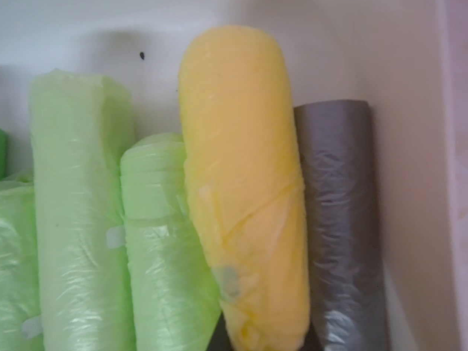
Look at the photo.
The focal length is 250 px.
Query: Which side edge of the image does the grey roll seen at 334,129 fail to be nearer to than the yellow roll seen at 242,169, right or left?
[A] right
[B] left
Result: [B] left
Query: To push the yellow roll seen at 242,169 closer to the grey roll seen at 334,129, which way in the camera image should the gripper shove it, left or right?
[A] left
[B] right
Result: [B] right
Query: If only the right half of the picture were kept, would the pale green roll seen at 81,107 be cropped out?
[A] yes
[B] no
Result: [A] yes
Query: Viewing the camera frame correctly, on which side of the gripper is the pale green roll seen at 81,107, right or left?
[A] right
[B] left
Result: [B] left
